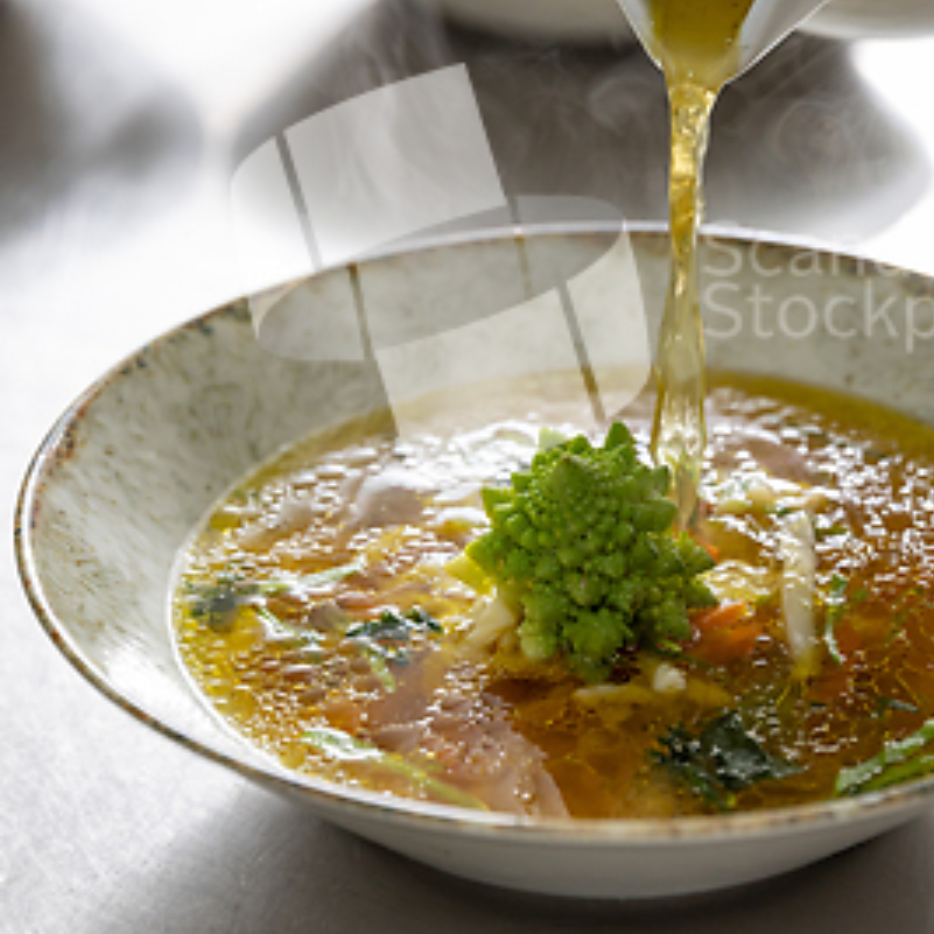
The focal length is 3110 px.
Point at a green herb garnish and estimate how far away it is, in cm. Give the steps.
Pixel: (718, 760)
Opposite edges: (655, 750), (799, 771)
Size in the image = sqrt((799 - 655)^2 + (771 - 750)^2) = 146 px
True size: about 2.7 cm
Distance = focal length * true size / size in the image = 3110 * 2.7 / 146 = 57.5 cm
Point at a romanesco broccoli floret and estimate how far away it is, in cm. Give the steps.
Pixel: (592, 554)
Opposite edges: (540, 446), (648, 648)
Size in the image = sqrt((648 - 540)^2 + (648 - 446)^2) = 229 px
True size: about 4.5 cm
Distance = focal length * true size / size in the image = 3110 * 4.5 / 229 = 61.1 cm
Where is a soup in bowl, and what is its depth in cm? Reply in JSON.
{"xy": [753, 659], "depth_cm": 62.2}
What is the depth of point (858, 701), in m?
0.609
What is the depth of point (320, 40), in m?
0.952
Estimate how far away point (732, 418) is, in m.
0.714
